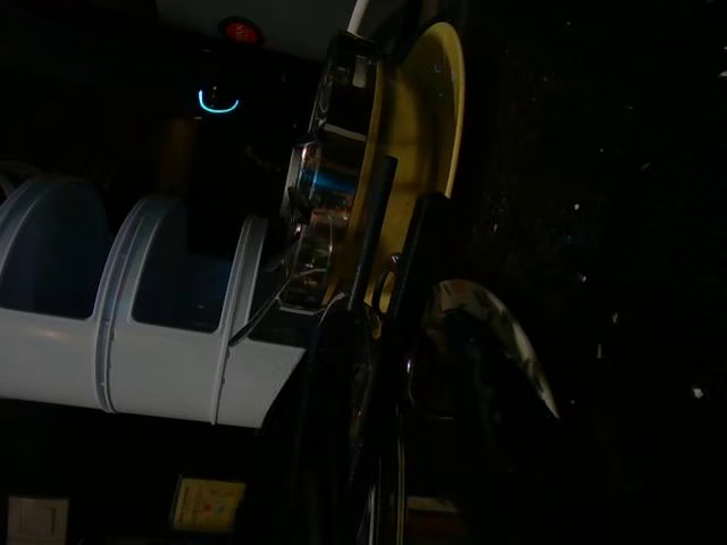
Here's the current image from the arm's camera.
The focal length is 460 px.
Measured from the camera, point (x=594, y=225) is 133 mm away.
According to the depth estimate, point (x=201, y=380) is 430 mm from the camera.
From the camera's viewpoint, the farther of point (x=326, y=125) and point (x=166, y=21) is point (x=166, y=21).
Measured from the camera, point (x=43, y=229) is 419 mm away.
